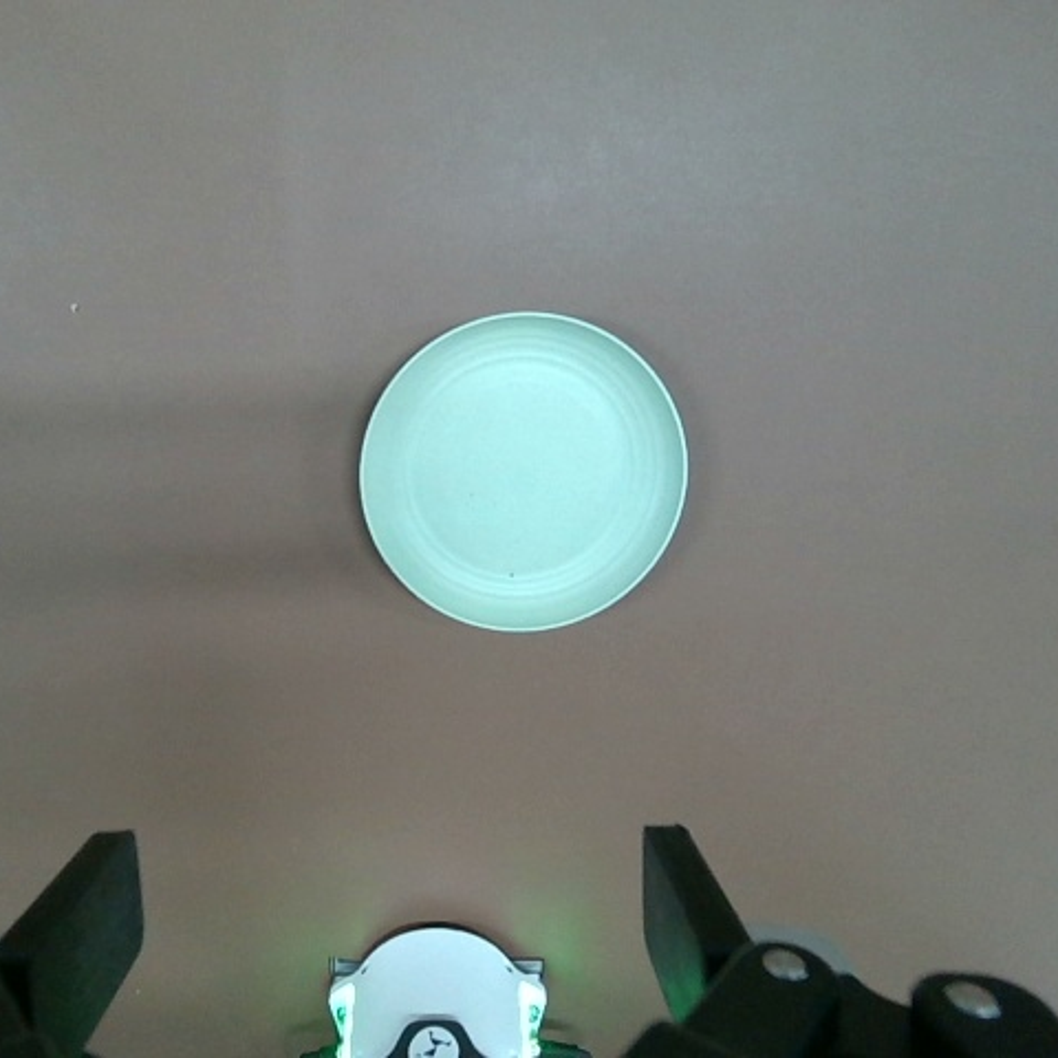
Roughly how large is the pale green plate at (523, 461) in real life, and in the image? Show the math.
Real size: about 22.6 cm
Edge pixels: (360, 471), (686, 471)
Size in pixels = 686 - 360 = 326 px
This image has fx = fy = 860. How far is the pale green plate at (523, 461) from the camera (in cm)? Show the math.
Depth = focal length * real size / size in pixels = 860 * 22.6 / 326 = 59.6 cm
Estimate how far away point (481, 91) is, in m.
0.54
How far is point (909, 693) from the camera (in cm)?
65.9
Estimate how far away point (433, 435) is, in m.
0.60
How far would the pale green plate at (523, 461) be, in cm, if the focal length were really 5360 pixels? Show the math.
Depth = focal length * real size / size in pixels = 5360 * 22.6 / 326 = 371.6 cm
